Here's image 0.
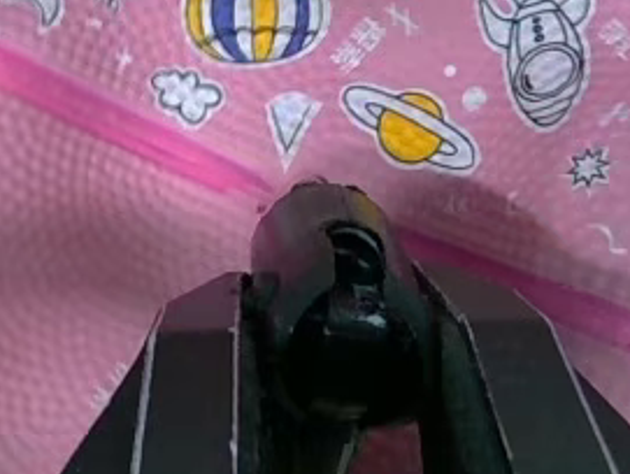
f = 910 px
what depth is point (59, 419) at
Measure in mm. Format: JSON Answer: {"answer_mm": 119}
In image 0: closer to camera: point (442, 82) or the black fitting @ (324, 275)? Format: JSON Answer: {"answer": "black fitting @ (324, 275)"}
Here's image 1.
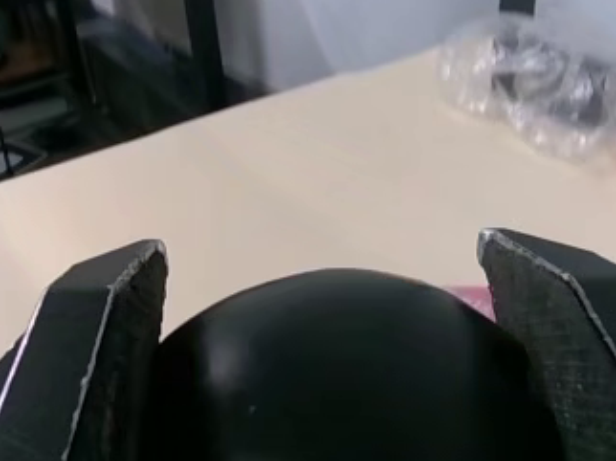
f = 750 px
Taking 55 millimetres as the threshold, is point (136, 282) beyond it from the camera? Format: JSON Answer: {"answer": true}
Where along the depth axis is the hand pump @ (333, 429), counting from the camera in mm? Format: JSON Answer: {"answer_mm": 70}
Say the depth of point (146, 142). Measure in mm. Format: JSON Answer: {"answer_mm": 787}
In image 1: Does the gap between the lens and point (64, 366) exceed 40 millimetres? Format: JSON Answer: {"answer": true}
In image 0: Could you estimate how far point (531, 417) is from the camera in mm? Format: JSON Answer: {"answer_mm": 69}
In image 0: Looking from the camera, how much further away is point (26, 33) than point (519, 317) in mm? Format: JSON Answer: {"answer_mm": 34}
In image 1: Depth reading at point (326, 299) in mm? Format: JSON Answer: {"answer_mm": 84}
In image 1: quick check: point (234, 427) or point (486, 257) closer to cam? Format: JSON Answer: {"answer": "point (234, 427)"}
